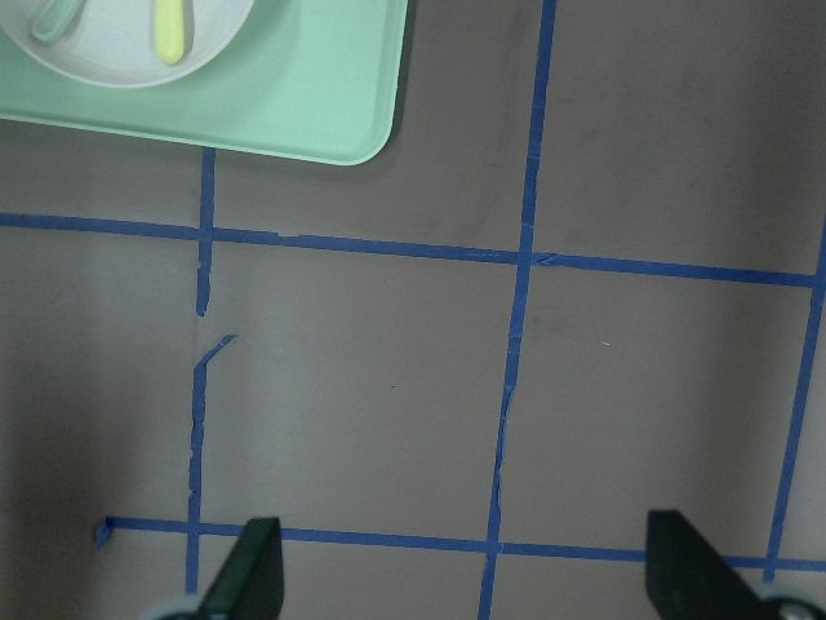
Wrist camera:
To line the gripper up with the tray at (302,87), it needs to move 9.8 centimeters to the left.
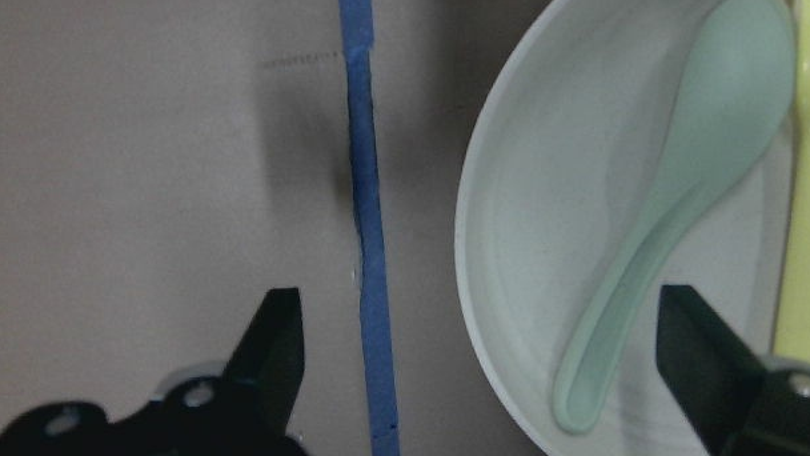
To line the gripper up with the plate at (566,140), it needs to move 3.1 centimeters to the right.
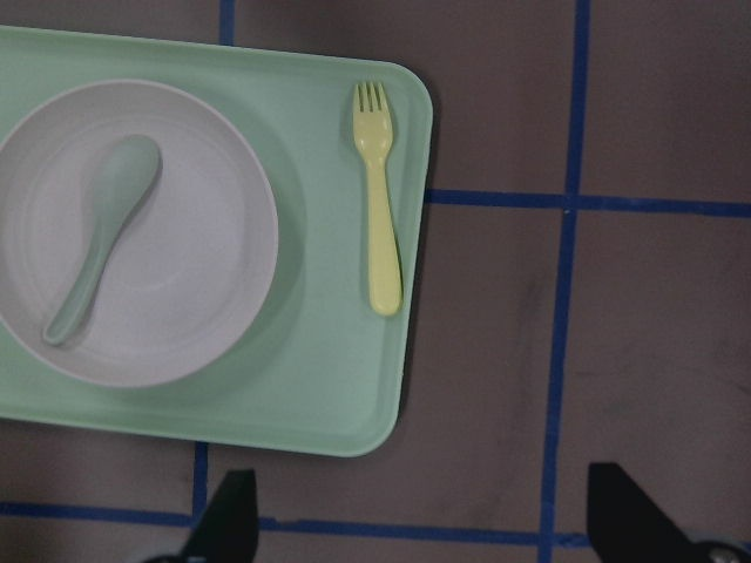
To line the gripper up with the plate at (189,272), it needs to move 14.4 centimeters to the left.
